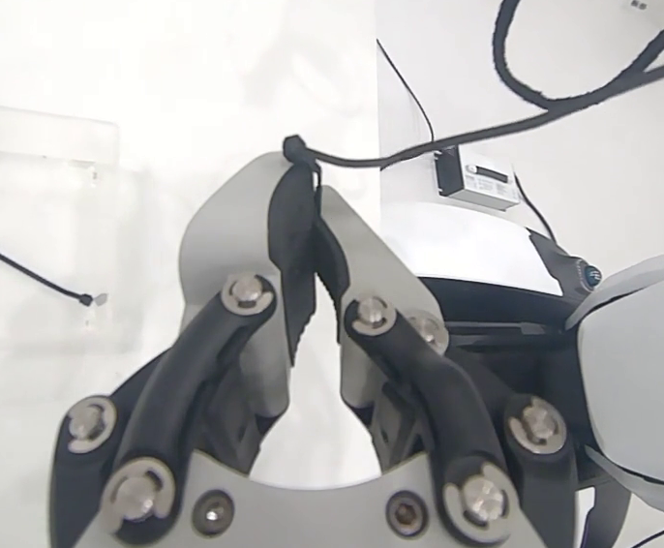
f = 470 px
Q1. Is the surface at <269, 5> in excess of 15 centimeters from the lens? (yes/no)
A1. Yes

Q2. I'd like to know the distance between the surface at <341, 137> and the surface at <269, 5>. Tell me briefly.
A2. It's about 11 centimeters.

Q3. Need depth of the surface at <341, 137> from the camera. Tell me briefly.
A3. Close to 32 centimeters.

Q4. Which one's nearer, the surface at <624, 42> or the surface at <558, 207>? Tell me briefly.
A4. Pretty sure it's the surface at <558, 207>.

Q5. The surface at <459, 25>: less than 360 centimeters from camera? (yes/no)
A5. Yes

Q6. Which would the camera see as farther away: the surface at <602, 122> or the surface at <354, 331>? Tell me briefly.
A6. The surface at <602, 122> is more distant.

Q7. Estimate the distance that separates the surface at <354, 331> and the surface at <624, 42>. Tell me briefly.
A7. Around 322 centimeters, point to point.

